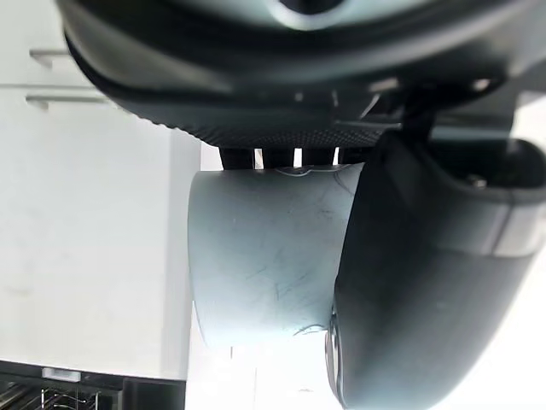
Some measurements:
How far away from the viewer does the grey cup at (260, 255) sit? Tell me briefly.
The depth at the grey cup at (260, 255) is 84 millimetres.

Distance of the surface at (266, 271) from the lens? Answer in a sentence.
The range from the camera to the surface at (266, 271) is 84 millimetres.

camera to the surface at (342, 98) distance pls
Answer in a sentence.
The surface at (342, 98) lies at roughly 48 millimetres from the camera.

